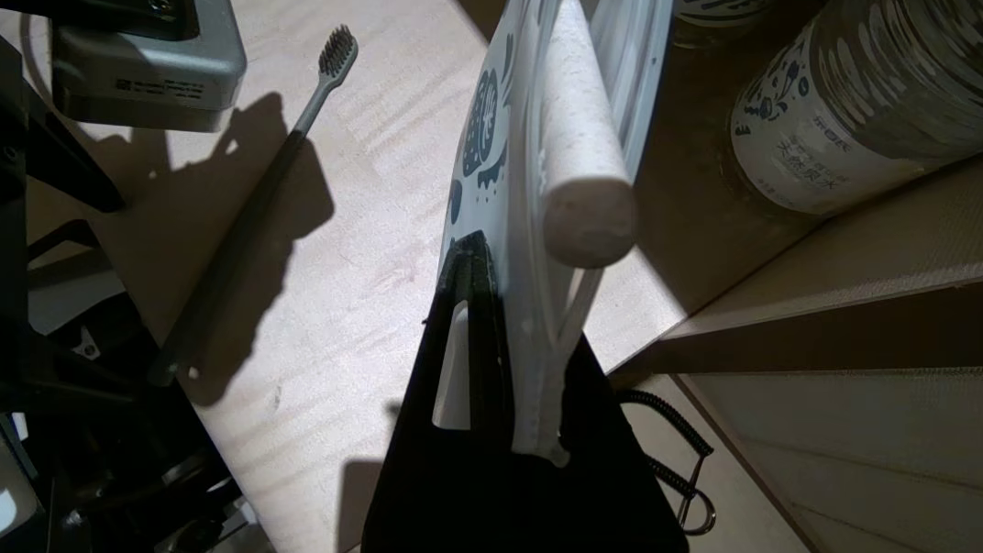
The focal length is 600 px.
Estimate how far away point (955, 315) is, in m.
0.117
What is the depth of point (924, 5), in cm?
16.0
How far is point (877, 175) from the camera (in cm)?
20.4
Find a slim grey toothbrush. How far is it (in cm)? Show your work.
Pixel: (202, 310)
Opposite edges: (164, 385), (348, 29)
Size in the image = sqrt((348 - 164)^2 + (385 - 29)^2) = 401 px
Actual size ≈ 18.0 cm
Depth = focal length * actual size / size in the image = 600 * 18.0 / 401 = 26.9 cm
